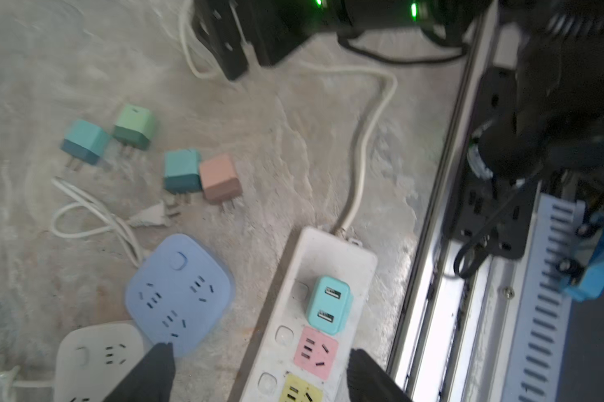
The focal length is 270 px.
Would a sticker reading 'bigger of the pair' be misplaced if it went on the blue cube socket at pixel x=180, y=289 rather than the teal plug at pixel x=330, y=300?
no

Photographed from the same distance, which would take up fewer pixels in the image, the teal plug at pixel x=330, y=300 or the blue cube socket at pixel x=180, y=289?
the teal plug

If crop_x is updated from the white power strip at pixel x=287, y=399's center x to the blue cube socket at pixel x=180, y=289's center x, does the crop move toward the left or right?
left

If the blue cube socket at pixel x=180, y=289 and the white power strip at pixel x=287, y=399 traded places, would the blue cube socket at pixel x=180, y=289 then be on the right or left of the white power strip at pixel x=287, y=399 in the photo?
right

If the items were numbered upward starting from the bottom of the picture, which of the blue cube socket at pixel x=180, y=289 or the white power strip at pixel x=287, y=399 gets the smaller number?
the white power strip

